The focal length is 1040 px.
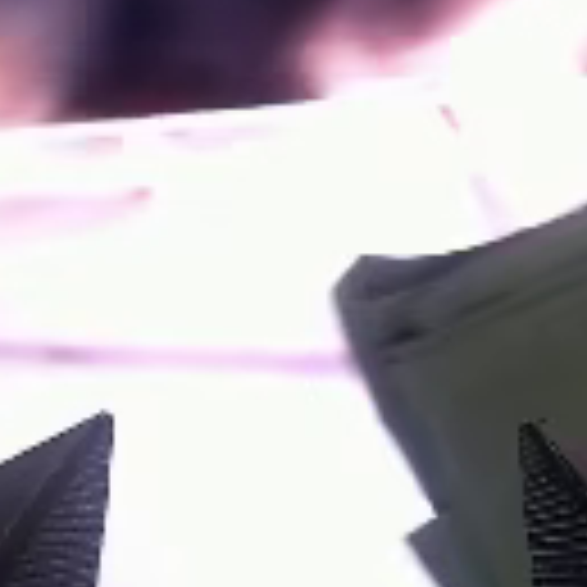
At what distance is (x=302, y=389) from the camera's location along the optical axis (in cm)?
43.5

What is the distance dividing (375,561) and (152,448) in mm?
104

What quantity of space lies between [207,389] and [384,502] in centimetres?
8.7

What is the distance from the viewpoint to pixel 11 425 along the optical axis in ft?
1.465

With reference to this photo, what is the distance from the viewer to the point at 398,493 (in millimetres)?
426

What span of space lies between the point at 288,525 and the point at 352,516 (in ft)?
0.087

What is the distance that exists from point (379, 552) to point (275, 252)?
13.1 centimetres

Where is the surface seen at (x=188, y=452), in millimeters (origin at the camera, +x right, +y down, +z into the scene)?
(-44, 67, 437)

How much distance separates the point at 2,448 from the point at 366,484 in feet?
0.516

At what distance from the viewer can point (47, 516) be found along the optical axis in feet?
0.470

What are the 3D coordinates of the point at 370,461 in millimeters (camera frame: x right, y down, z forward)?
(32, 69, 429)

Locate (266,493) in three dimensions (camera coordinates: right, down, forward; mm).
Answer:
(-11, 83, 431)

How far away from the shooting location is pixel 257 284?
44.3 centimetres

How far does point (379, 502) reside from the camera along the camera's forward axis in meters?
0.426

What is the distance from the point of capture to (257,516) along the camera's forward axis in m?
0.430

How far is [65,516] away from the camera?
148 millimetres

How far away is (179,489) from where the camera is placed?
1.426 ft
